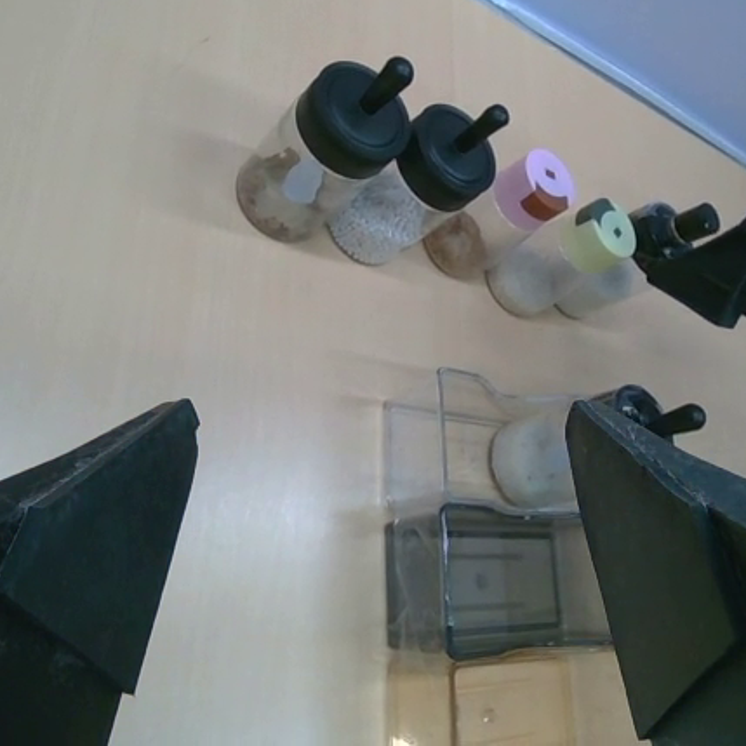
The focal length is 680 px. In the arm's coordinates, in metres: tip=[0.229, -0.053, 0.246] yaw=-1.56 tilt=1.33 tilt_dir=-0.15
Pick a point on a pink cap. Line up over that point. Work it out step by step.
Pink cap: pixel (532, 190)
Spot straight below the gripper: (120, 530)
Offset right in the image ≈ 0.200 m
Offset up in the image ≈ 0.217 m
Image right, in the arm's axes = (cos(yaw), sin(yaw)) = (cos(-1.56), sin(-1.56)) = (0.011, -1.000)
Image up, in the arm's axes = (-sin(yaw), cos(yaw)) = (1.000, 0.011)
Move = offset right × image right + offset up × image up = 0.200 × (0.011, -1.000) + 0.217 × (1.000, 0.011) = (0.219, -0.198) m
Goal = tip + move = (0.229, -0.053) + (0.219, -0.198) = (0.448, -0.251) m
Distance to move = √(0.219² + (-0.198)²) = 0.295 m
Lined up before moving (within 0.02 m)? 0.295 ≥ 0.02, so no
